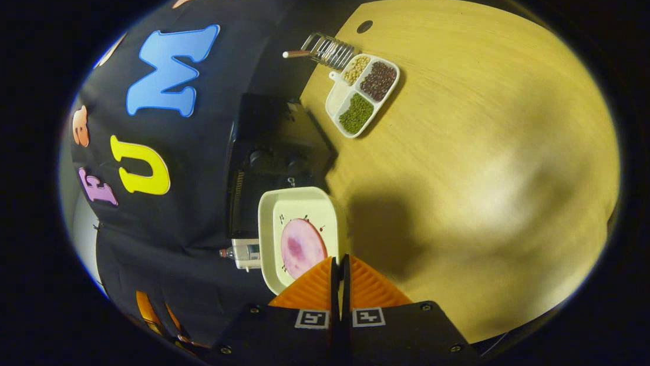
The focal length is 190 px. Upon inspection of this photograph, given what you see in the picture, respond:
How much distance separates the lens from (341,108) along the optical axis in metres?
0.322

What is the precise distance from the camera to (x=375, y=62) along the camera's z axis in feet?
0.805

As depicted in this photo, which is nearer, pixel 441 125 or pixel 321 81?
pixel 441 125

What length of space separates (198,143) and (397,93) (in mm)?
640

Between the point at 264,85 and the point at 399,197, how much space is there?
50.1 centimetres

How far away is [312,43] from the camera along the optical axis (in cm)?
38.7

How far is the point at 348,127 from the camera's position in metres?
0.309

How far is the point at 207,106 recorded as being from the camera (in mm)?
449

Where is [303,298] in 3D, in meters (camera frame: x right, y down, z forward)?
(-0.013, 0.071, 0.083)

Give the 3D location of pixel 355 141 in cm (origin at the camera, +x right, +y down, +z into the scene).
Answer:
(5.2, -8.0, 31.1)

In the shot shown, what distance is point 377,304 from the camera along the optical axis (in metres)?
0.075

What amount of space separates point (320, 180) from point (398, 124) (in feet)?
0.728

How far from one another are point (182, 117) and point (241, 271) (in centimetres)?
90.3

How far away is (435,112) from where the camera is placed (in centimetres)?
18.1

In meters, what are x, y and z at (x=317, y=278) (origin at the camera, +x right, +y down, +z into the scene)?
(-0.005, 0.069, 0.106)

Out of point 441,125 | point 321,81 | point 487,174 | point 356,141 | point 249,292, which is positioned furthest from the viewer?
point 249,292

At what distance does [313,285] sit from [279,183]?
28.6 centimetres

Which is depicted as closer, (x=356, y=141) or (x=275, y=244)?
(x=275, y=244)

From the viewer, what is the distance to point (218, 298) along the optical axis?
831 millimetres

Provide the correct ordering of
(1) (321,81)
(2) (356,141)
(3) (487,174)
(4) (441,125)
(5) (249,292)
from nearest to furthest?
1. (3) (487,174)
2. (4) (441,125)
3. (2) (356,141)
4. (1) (321,81)
5. (5) (249,292)

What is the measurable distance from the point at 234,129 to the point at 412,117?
10.54 inches

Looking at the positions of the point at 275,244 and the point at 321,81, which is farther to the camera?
the point at 321,81

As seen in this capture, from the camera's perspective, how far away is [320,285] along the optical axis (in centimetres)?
9.7
